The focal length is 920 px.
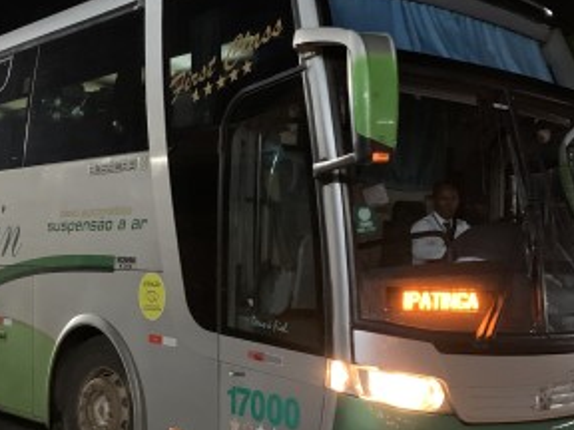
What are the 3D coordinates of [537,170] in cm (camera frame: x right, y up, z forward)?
(149, 27, 563)

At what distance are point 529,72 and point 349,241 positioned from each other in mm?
2188

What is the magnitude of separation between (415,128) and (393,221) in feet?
3.19

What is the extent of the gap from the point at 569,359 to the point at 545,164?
1.23m

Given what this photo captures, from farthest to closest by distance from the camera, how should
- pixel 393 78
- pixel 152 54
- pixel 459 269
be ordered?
pixel 152 54
pixel 459 269
pixel 393 78

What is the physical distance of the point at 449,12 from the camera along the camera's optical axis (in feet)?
19.6

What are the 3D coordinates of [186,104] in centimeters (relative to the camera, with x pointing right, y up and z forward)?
(-64, 70, 585)

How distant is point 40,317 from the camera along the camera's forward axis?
703 cm

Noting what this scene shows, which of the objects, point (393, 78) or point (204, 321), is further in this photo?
point (204, 321)

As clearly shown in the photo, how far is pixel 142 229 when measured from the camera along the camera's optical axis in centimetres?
607

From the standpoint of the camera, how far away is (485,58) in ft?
19.3

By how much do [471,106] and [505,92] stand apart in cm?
27

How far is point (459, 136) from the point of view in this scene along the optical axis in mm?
5934

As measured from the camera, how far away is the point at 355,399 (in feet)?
15.5

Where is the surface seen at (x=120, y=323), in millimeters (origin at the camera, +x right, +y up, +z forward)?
(-1138, -742, 6243)

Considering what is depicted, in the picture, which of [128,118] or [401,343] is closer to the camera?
[401,343]

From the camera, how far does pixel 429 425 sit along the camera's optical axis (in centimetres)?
479

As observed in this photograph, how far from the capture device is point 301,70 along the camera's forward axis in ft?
16.2

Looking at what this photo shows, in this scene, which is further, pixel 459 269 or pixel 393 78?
pixel 459 269

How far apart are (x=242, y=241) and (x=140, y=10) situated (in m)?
2.04

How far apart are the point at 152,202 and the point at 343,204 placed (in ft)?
5.49

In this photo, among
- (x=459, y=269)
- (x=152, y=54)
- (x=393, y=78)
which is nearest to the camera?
(x=393, y=78)

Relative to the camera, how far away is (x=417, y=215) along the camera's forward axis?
5503 mm
